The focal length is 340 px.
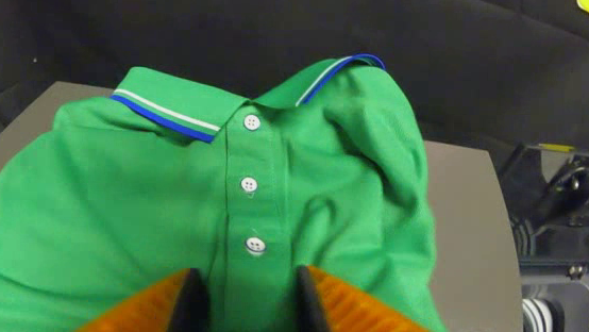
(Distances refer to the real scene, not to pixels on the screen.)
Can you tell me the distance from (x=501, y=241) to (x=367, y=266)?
0.108m

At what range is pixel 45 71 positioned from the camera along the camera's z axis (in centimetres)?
73.2

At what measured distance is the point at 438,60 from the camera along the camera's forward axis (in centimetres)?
65.2

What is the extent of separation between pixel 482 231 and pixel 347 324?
13.9 cm

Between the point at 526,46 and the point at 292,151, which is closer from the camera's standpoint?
the point at 292,151

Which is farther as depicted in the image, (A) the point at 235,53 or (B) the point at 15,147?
(A) the point at 235,53

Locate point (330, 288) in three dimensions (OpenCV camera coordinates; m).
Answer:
(0.015, 0.055, 0.126)

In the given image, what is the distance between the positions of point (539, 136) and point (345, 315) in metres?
0.955

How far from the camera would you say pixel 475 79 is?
0.674 metres

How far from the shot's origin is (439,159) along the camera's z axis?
0.241 metres

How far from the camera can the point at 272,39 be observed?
65.2cm

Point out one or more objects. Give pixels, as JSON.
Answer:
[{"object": "green polo shirt", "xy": [114, 231]}, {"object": "dark machine", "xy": [570, 251]}]

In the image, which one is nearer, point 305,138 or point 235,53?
point 305,138

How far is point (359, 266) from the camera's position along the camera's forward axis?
5.93 inches

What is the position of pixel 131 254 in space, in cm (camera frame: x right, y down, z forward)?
(-7.5, 5.0, 14.4)

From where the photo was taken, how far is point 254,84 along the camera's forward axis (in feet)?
2.437

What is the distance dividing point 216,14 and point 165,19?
11.5 centimetres

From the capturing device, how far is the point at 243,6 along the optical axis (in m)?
0.594
